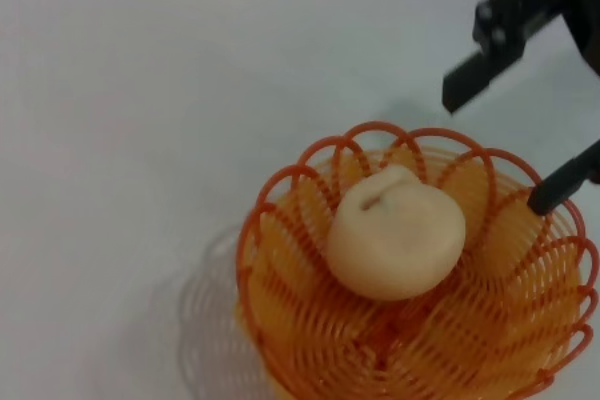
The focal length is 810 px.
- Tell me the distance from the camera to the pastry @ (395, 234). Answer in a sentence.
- The camera is separated from the pastry @ (395, 234) by 313 mm.
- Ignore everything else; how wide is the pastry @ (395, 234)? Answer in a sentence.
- The estimated width of the pastry @ (395, 234) is 52 mm.
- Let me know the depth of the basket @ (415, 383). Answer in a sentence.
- In camera coordinates, the basket @ (415, 383) has a depth of 304 mm.
